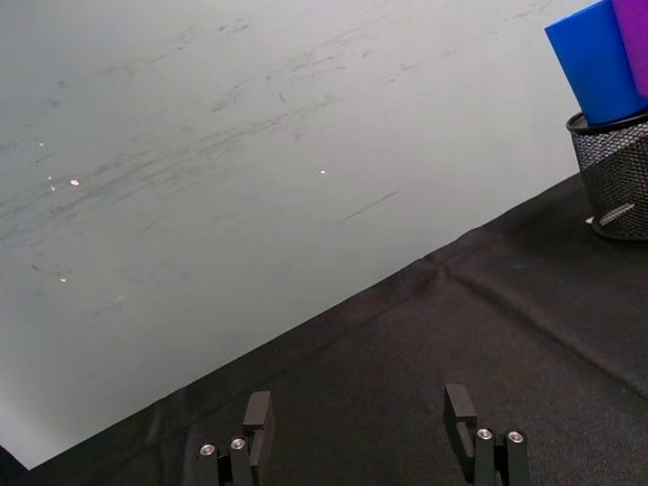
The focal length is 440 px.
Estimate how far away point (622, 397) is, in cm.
24.3
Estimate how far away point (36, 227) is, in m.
0.576
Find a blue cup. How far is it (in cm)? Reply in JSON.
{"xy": [598, 60], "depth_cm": 29.7}
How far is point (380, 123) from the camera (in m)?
0.702
